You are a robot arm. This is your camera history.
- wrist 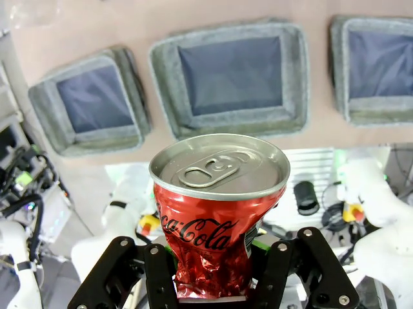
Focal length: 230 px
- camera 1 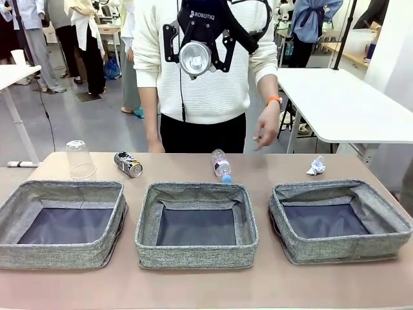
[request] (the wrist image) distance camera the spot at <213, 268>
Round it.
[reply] 10 centimeters
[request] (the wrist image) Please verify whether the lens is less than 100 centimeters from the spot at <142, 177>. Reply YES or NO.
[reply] YES
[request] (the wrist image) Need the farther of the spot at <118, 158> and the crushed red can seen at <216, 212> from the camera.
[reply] The spot at <118, 158>
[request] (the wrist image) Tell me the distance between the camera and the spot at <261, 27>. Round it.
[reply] 34 centimeters
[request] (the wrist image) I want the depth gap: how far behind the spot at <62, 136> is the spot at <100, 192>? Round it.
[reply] 151 centimeters
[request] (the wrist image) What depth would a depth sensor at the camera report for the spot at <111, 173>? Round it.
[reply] 88 centimeters
